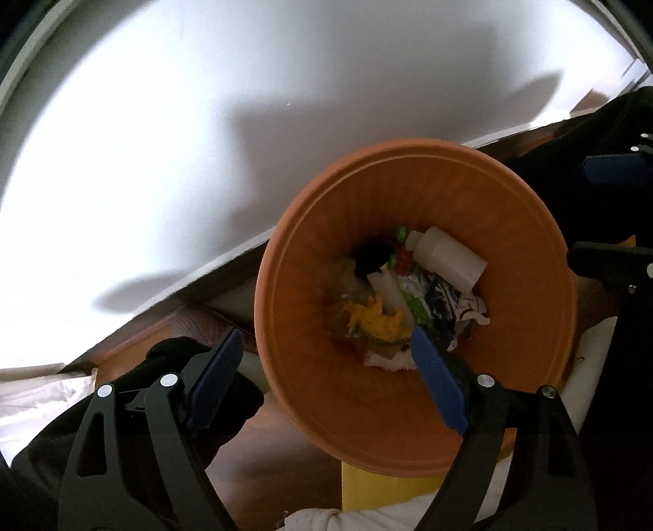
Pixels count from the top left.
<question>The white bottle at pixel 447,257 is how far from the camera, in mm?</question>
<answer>221</answer>
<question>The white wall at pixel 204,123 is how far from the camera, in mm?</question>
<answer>117</answer>
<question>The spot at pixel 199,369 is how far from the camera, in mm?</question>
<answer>75</answer>
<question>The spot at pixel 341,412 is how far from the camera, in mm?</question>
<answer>178</answer>
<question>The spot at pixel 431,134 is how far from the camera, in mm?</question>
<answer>246</answer>
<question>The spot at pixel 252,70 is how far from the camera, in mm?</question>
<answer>98</answer>
